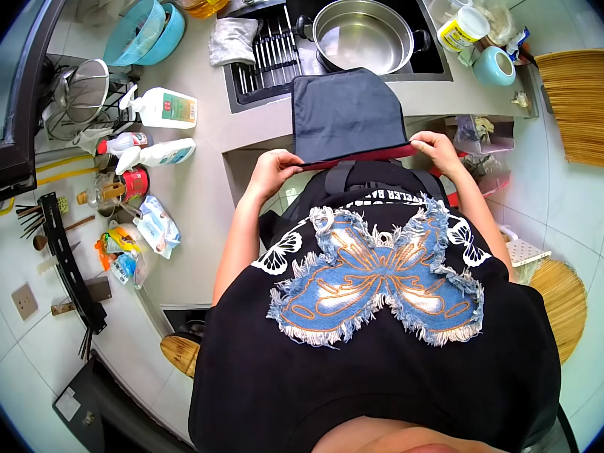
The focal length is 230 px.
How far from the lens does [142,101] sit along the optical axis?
0.386 metres

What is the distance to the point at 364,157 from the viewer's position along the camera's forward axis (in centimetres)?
48.0

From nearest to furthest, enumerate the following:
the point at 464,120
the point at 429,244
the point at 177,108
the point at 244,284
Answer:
the point at 429,244, the point at 244,284, the point at 177,108, the point at 464,120

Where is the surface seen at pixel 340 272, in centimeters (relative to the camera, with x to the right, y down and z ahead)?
(3.3, 3.9, 19.3)

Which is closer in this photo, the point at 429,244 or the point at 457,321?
the point at 457,321

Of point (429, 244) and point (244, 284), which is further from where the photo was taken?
point (244, 284)

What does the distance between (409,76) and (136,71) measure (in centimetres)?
90.9

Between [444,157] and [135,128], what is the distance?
36.91 inches

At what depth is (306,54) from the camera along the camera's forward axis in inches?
32.07

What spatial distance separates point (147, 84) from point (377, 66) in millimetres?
826

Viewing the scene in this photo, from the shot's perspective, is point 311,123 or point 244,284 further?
point 311,123

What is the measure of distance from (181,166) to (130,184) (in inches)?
7.31

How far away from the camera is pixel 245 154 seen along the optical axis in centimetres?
83.3

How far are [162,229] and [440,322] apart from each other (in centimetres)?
78.0

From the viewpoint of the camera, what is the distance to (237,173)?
2.788 ft

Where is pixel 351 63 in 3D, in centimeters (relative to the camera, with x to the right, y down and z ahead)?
(16.7, -56.9, 64.8)

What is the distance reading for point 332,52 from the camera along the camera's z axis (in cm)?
67.7

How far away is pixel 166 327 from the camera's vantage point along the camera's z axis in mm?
899

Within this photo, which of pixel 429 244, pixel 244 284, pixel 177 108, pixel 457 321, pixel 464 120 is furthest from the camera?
pixel 464 120

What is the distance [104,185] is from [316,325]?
791 mm

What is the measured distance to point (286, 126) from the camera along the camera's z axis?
0.584 meters

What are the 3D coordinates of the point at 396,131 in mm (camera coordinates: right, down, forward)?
(247, -252, 540)

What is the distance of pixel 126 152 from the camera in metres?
0.402
